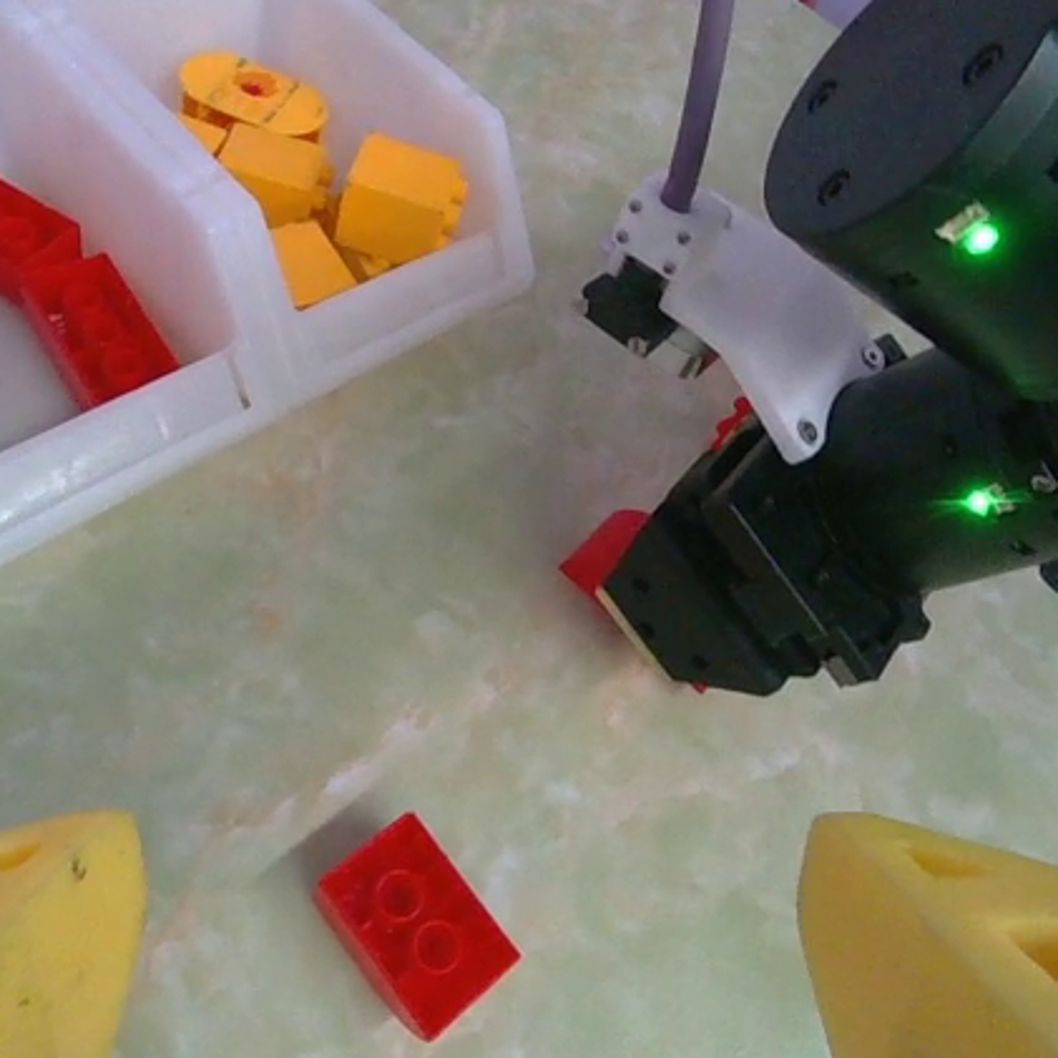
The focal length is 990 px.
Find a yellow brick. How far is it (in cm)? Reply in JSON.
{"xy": [317, 275], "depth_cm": 36.0}
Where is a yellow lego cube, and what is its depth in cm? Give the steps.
Position in the image: (400, 202)
Edge pixels: (344, 186), (456, 225)
Size in pixels = √((456 − 344)² + (225 − 186)²) = 119 px
Actual size ≈ 4.3 cm
Distance = focal length × actual size / size in pixels = 990 × 4.3 / 119 = 35.8 cm
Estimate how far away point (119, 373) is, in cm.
33.3
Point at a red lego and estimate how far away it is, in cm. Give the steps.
Position in the image: (405, 916)
Edge pixels: (358, 852), (472, 1002)
Size in pixels = √((472 − 358)² + (1002 − 852)²) = 188 px
Actual size ≈ 4.7 cm
Distance = focal length × actual size / size in pixels = 990 × 4.7 / 188 = 24.8 cm
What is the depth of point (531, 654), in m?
0.334
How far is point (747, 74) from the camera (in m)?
0.582
